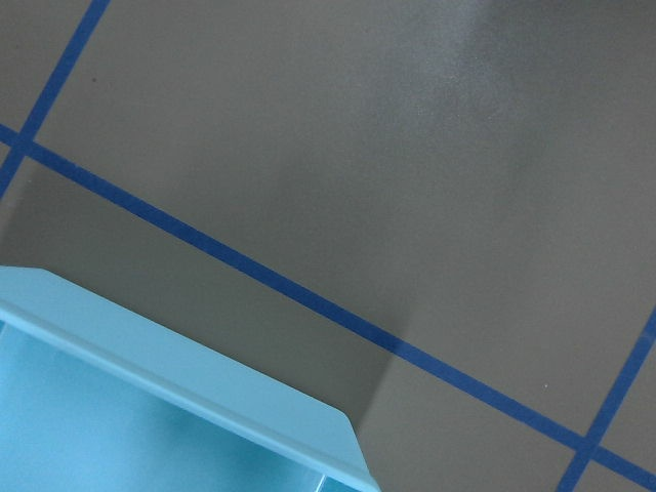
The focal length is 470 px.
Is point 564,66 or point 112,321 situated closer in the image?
point 112,321

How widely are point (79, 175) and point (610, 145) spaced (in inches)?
13.15

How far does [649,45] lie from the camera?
296 millimetres

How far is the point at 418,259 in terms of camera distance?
29.6 cm

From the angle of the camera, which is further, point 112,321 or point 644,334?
point 644,334

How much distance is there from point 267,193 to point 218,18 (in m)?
0.114

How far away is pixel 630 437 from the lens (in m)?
0.295

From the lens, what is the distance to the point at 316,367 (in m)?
0.296

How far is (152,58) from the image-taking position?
0.298m

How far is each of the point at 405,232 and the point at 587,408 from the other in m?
0.159

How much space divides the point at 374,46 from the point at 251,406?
0.224m

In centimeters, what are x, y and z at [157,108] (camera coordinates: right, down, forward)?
(-10.8, -8.6, 29.8)

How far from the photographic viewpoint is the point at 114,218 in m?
0.298

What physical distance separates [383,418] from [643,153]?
0.763ft

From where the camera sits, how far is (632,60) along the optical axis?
0.970 ft

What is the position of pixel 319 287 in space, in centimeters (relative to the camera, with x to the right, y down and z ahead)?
(-0.6, 2.7, 29.7)

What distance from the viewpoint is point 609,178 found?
0.295 meters

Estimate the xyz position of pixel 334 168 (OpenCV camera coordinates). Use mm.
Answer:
(4, -48, 297)

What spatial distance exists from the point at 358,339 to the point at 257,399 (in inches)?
3.13

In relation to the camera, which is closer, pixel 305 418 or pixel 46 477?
pixel 305 418

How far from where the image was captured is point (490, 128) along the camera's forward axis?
29.6 centimetres
